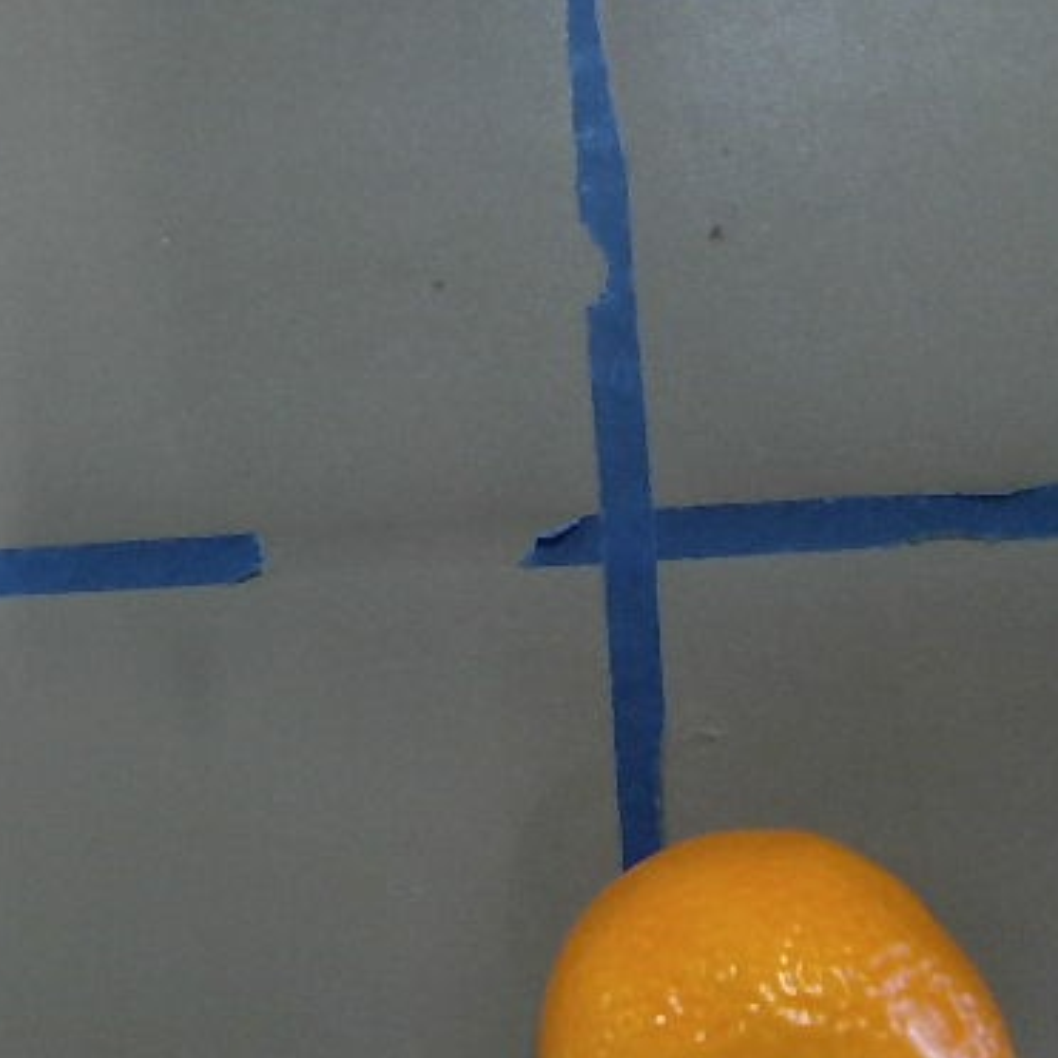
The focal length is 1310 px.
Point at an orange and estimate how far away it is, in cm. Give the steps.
Position in the image: (760, 965)
Edges: (556, 968), (974, 968)
Span in pixels = 974 - 556 = 418 px
Real span ≈ 6.2 cm
Depth = focal length × real span / span in pixels = 1310 × 6.2 / 418 = 19.4 cm
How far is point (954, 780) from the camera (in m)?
0.235
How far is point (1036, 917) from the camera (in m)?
0.230
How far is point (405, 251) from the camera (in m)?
0.266
